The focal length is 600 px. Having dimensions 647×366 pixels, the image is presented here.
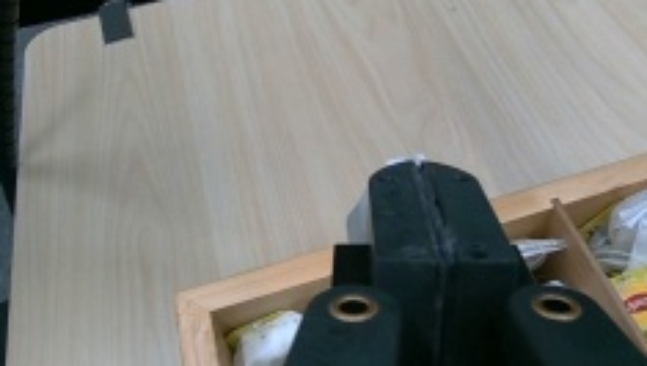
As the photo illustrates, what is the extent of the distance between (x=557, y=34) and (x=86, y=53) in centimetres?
32.7

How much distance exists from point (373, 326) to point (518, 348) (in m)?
0.017

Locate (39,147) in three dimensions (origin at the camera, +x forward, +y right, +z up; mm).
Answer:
(379, -174, 22)

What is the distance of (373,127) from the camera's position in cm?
36.1

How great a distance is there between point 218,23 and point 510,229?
11.29 inches

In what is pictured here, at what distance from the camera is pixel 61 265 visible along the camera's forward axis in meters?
0.326

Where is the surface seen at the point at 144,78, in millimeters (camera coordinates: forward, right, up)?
(407, -119, 70)

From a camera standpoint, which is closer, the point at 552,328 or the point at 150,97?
the point at 552,328

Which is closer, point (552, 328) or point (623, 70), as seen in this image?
point (552, 328)

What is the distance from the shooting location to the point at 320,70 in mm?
396

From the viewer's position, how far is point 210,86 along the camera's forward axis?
0.396m

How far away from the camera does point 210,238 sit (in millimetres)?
326

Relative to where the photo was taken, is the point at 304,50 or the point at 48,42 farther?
the point at 48,42

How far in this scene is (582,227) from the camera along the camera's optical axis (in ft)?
0.778

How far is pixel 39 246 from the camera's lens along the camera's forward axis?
13.17 inches

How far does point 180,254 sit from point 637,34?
32.5 cm

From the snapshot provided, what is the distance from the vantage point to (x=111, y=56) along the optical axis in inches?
16.74

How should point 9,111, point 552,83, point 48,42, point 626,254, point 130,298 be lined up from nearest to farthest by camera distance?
point 626,254, point 130,298, point 9,111, point 552,83, point 48,42

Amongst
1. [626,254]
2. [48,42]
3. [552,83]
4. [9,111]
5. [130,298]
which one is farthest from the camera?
[48,42]

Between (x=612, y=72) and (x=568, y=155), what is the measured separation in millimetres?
79

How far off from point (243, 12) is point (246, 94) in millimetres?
87

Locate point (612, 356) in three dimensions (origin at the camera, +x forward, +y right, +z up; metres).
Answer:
(0.062, 0.031, -0.018)

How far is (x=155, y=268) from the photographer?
318 millimetres
